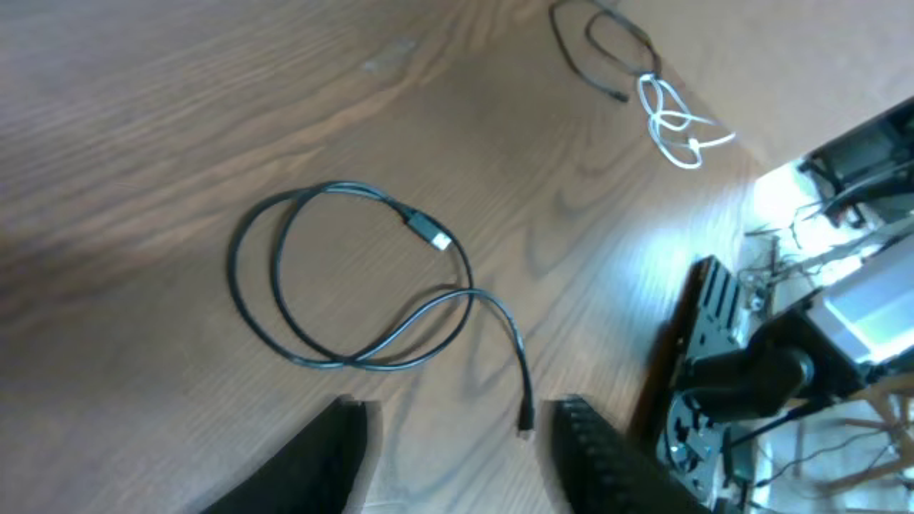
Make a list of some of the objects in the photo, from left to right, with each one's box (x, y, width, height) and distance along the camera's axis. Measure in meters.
black USB cable: [227, 181, 307, 253]; 0.402 m
white cable: [638, 73, 97, 97]; 0.706 m

